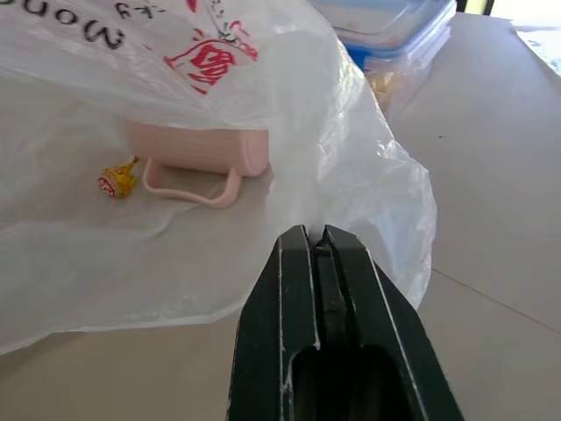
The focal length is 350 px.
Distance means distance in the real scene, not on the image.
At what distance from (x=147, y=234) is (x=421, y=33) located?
258mm

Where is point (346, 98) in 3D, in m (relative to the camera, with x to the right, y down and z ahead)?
(0.027, -0.043, 0.133)

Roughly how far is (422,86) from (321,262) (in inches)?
12.71

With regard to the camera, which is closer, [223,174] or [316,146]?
[316,146]

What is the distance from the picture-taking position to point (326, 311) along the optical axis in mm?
62

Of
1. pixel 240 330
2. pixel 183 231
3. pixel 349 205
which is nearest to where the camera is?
pixel 240 330

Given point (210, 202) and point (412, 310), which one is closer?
point (412, 310)

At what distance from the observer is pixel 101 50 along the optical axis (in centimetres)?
13.7

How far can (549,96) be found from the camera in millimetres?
309

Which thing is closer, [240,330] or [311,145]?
[240,330]

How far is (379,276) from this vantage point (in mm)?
68

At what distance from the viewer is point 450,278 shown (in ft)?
0.654

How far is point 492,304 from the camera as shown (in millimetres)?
185

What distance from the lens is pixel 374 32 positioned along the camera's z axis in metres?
0.274

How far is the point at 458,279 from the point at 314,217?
0.444 feet

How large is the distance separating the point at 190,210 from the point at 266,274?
0.205 metres

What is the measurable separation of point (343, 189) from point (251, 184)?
0.158m

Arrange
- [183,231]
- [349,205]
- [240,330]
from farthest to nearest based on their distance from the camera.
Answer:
[183,231] → [349,205] → [240,330]

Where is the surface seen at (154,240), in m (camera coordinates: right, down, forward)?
(-0.087, 0.022, 0.248)

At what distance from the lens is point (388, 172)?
0.125 meters

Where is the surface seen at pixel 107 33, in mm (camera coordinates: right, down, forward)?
(-68, -71, 138)

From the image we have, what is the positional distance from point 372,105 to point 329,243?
78 millimetres

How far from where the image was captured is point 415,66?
0.935 ft
